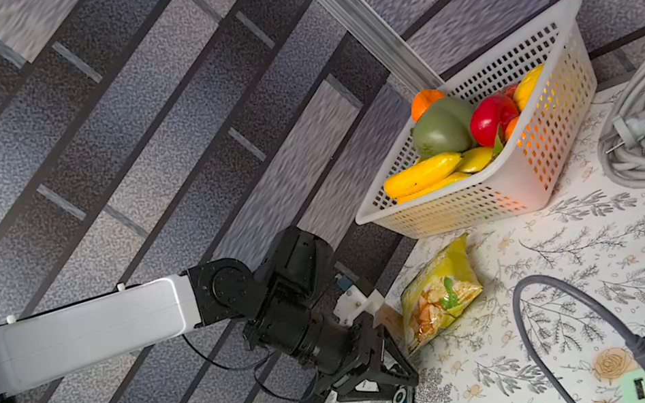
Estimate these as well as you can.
Find the distance between the spot at [232, 119] and the spot at [557, 239]. [cm] A rough figure will do.
Answer: 51
Tell me the depth offset from the spot at [157, 299] to the spot at [490, 107]. [cm] A rough figure will do.
Answer: 21
Is the spot at [557, 239] more remote from the camera than the spot at [3, 248]?
Answer: no
please estimate depth for the spot at [581, 107]
[cm] A rough figure will do.
Answer: 60
If I'm looking through this camera, how far away is the spot at [232, 119] (cm)? A rough figure will do.
Answer: 78
